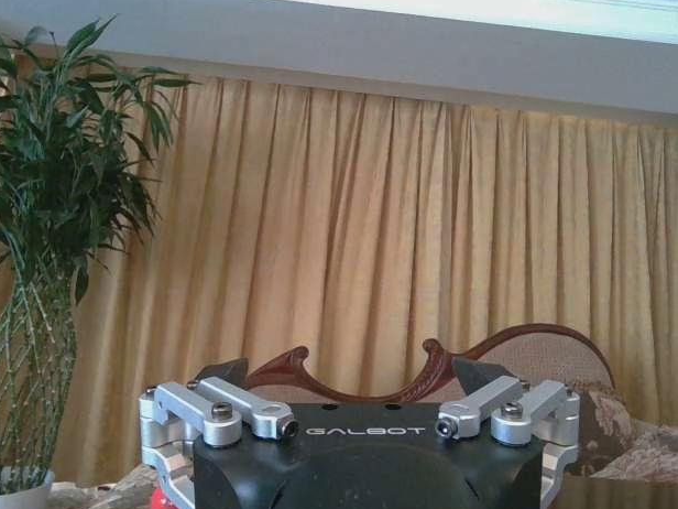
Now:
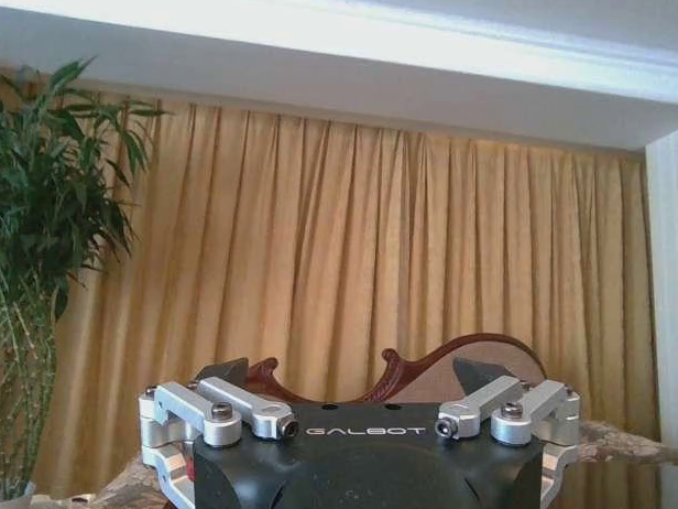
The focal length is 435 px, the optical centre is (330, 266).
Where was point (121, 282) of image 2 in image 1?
[146, 265]
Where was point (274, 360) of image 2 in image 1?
[305, 350]
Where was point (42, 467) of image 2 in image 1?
[65, 455]
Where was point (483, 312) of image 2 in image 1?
[534, 301]
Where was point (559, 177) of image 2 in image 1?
[622, 153]
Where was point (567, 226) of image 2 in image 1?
[631, 207]
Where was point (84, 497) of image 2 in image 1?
[109, 486]
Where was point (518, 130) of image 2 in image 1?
[578, 97]
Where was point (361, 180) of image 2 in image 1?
[399, 157]
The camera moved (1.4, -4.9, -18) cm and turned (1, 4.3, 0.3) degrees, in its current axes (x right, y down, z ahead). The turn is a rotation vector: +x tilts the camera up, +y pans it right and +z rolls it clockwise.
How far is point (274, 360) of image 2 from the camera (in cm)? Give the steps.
In image 1: (305, 350)
Lens distortion: small
With the camera's turn undone = (305, 350) rotated by (-1, -4.3, -0.3) degrees = (272, 359)
Disparity in x = 272 - 274 = -2 px, too small to triangulate
Depth: about 198.7 cm
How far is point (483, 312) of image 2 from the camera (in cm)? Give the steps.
In image 1: (534, 301)
Lens distortion: small
With the camera's turn undone = (534, 301) rotated by (-1, -4.3, -0.3) degrees = (496, 306)
Disparity in x = 496 - 483 = 13 px
Pixels from centre = 496 - 330 = 166 px
Depth = (focal length * move right - pixels from centre * move ahead) / disparity = (435 * 1.4 - 166 * (-18)) / 13 = (609 - (-2988)) / 13 = 3597 / 13 = 276.7 cm
